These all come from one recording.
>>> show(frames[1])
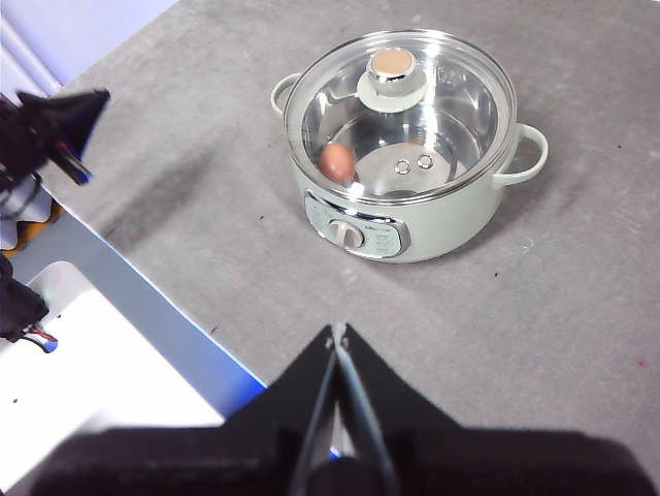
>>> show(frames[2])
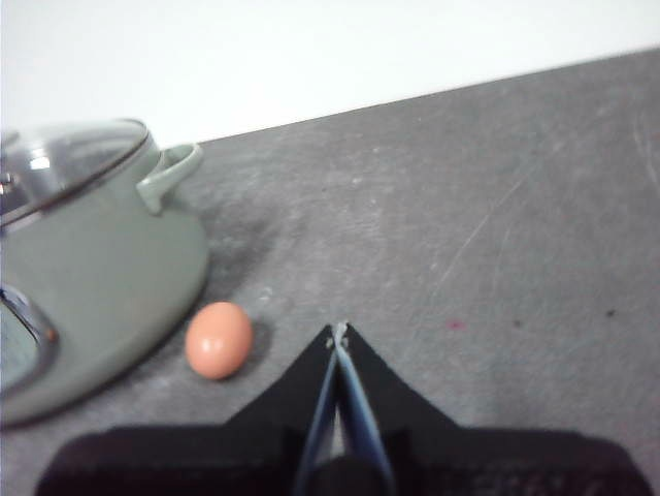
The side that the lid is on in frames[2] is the left.
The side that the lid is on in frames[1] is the right.
